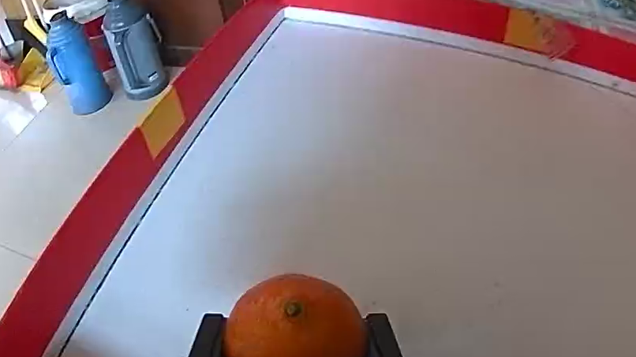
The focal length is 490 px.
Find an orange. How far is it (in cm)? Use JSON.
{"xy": [294, 340], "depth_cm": 9.7}
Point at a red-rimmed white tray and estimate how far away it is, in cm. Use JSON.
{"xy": [557, 230], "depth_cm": 15.3}
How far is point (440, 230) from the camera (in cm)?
15.6
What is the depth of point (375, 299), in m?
0.141
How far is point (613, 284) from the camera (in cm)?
13.7
